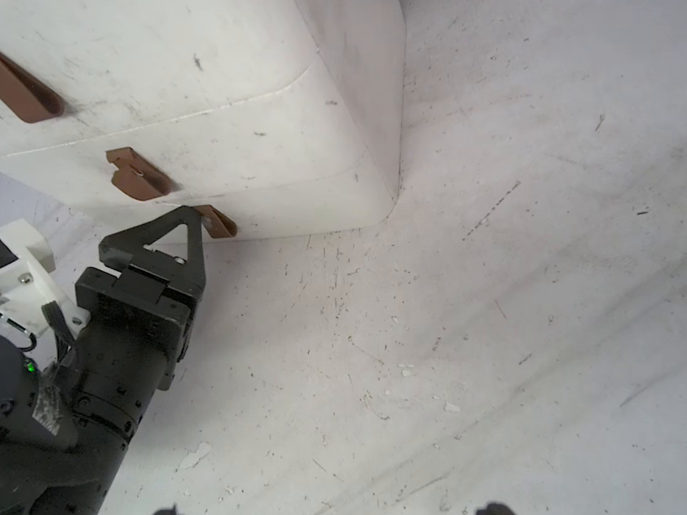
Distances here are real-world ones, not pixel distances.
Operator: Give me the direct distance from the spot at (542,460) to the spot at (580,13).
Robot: around 0.300 m
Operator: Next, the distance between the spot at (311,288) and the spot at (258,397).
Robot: around 0.091 m
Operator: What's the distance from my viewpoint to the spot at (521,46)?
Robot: around 0.342 m
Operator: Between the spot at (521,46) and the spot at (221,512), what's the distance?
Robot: around 0.404 m
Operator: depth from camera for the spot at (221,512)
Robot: around 0.298 m
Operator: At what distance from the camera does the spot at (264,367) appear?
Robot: around 0.327 m
